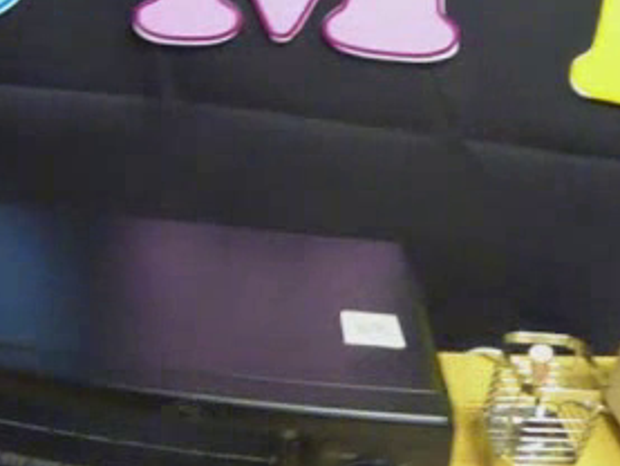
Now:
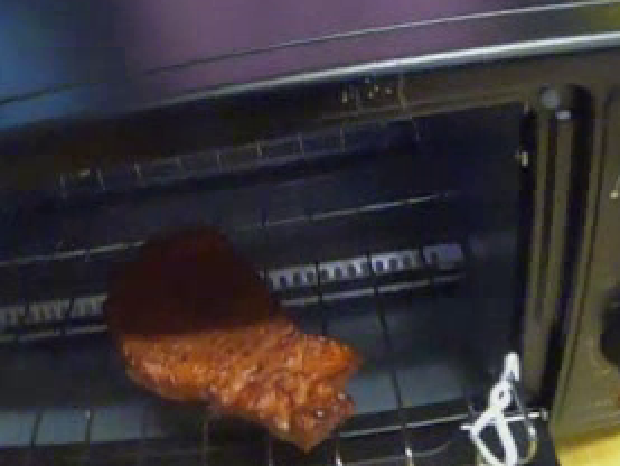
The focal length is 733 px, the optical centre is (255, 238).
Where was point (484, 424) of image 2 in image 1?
out of view
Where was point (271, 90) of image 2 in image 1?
[133, 393]
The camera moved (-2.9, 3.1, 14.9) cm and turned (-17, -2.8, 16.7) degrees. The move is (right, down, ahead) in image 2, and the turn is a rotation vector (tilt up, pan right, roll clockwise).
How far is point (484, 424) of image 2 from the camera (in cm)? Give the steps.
Match in image 1: out of view, so can't triangulate
Depth by eye ≈ 21.8 cm
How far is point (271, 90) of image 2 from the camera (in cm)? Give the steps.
Match in image 1: (133, 393)
Lens distortion: too large to triangulate
Depth by eye ≈ 15.6 cm
